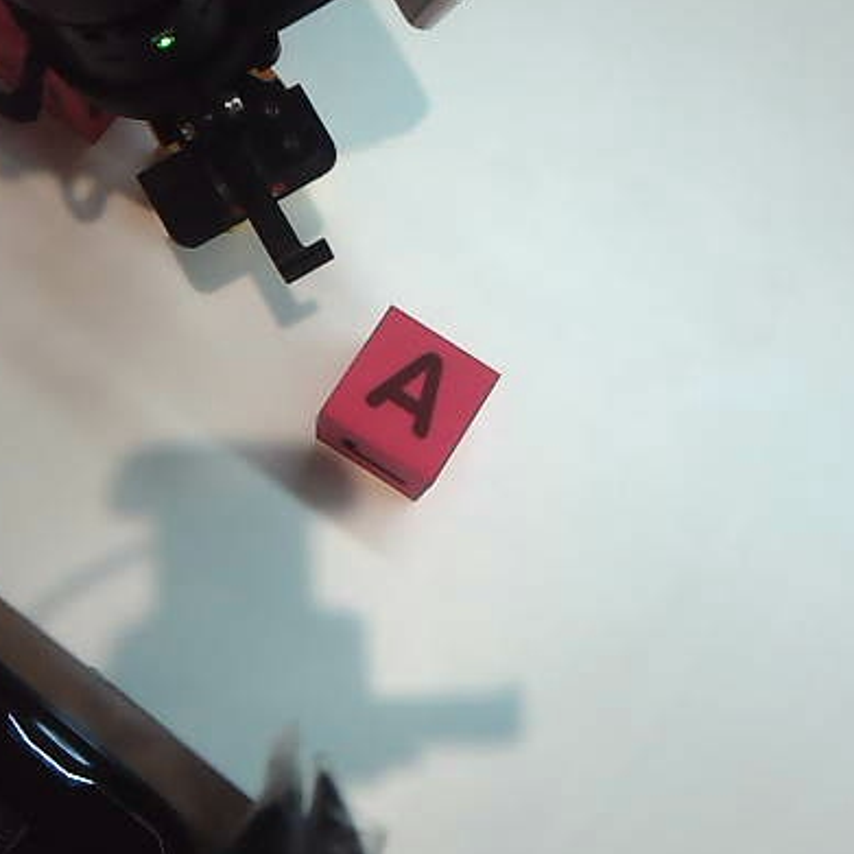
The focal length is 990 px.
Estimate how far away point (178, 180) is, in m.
0.313
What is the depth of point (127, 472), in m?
0.404
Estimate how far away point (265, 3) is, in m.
0.283
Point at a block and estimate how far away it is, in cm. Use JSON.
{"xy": [413, 389], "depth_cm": 37.4}
